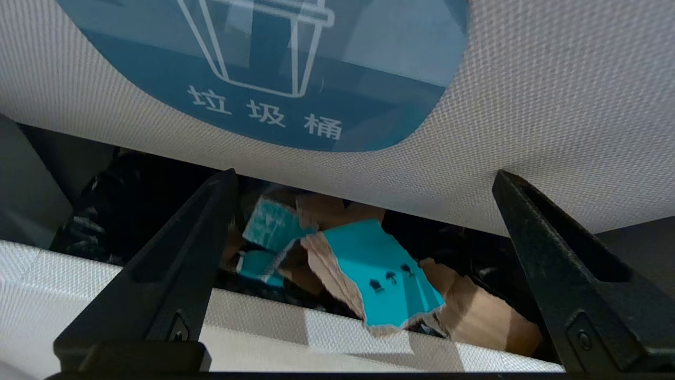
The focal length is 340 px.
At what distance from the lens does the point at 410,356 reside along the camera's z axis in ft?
0.509

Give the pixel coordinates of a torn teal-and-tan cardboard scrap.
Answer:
(379, 269)

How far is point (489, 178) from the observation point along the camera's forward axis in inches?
5.15

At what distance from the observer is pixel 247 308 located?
15.9cm

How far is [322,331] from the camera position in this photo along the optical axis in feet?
0.513

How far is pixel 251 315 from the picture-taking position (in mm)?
158

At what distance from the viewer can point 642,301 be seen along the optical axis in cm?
7.2

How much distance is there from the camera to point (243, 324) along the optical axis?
6.17 inches
